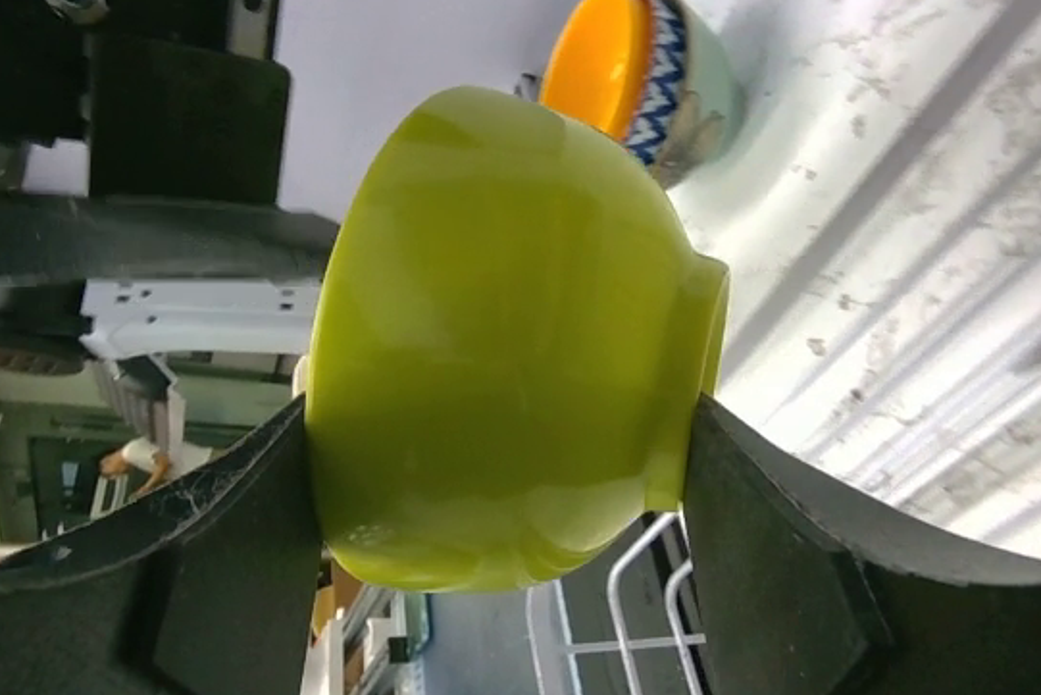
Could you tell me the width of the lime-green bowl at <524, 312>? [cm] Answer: Close to 6.6 cm.
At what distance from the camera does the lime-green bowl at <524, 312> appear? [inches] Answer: I'd say 4.7 in.
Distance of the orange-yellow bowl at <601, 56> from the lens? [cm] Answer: Maybe 44.0 cm.
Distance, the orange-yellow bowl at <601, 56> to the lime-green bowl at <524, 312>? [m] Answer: Looks like 0.354 m.
